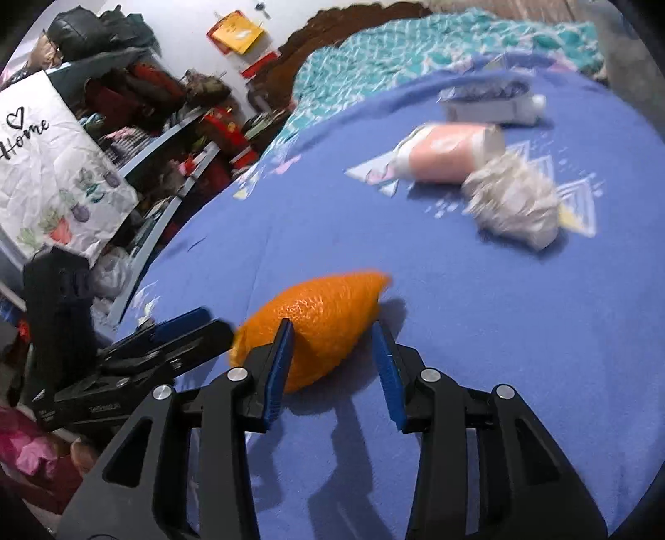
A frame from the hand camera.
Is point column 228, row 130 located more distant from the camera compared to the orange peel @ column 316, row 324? Yep
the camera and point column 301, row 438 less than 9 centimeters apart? Nope
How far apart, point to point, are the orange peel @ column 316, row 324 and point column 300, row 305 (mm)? Measured point to point, the orange peel @ column 316, row 324 and point column 300, row 305 are 13 millimeters apart.
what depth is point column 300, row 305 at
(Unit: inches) The z-distance from the camera to point column 300, row 305 is 5.2 inches.
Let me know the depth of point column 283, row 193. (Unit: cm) The distance from the camera to point column 283, row 193 is 38.1 centimeters.
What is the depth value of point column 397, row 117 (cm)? The estimated depth of point column 397, row 117 from the camera is 36.6 centimeters.
